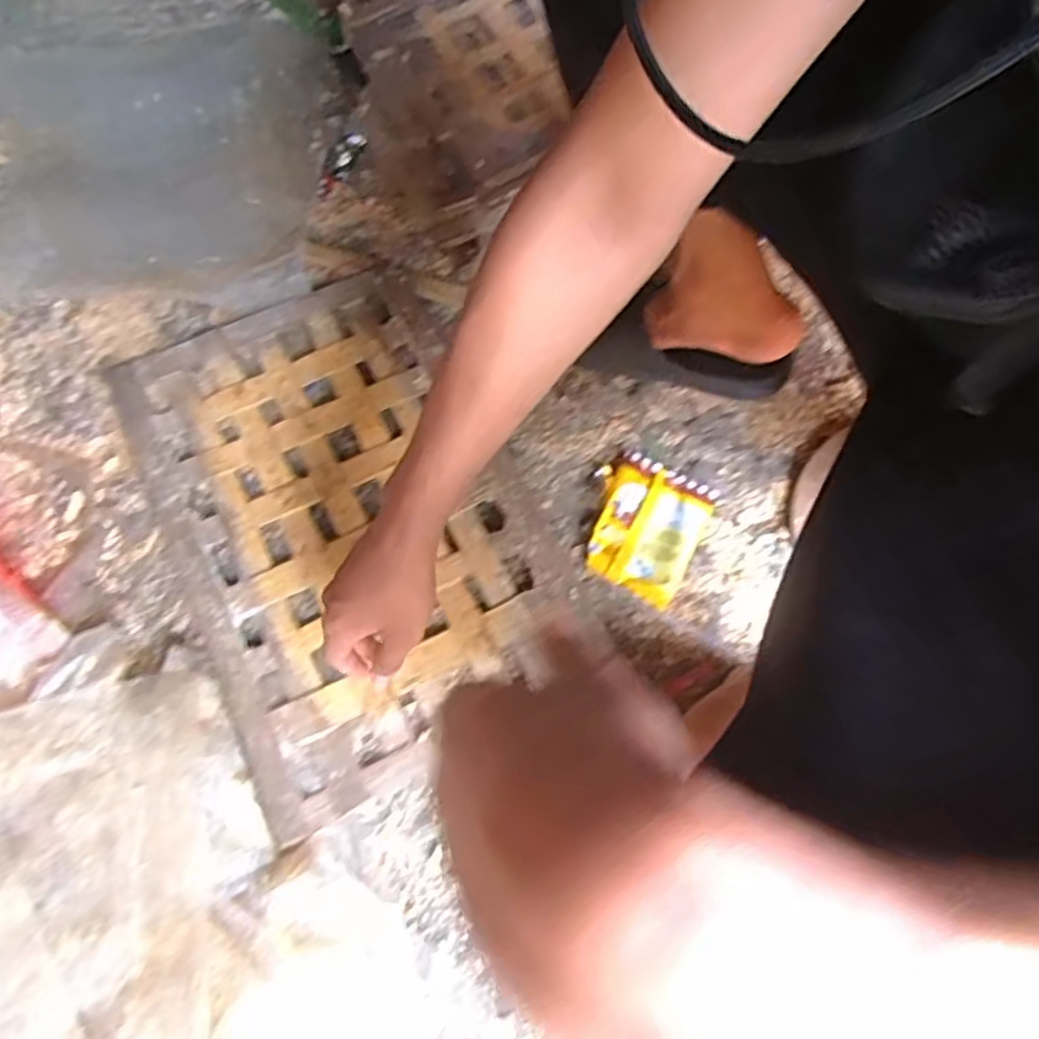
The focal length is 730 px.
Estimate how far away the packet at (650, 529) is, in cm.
74.7
